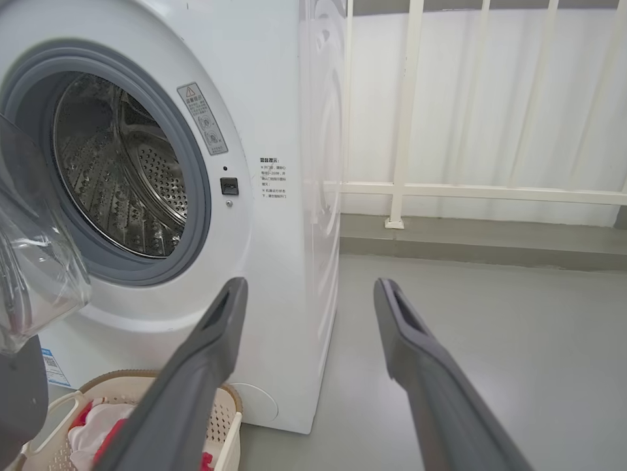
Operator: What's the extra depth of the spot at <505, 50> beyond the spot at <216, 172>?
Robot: Around 752 mm.
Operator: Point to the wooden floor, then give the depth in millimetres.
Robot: Not in the image.
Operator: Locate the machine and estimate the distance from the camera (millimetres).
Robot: <274, 98>, 339 mm
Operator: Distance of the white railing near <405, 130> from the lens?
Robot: Around 1188 mm.
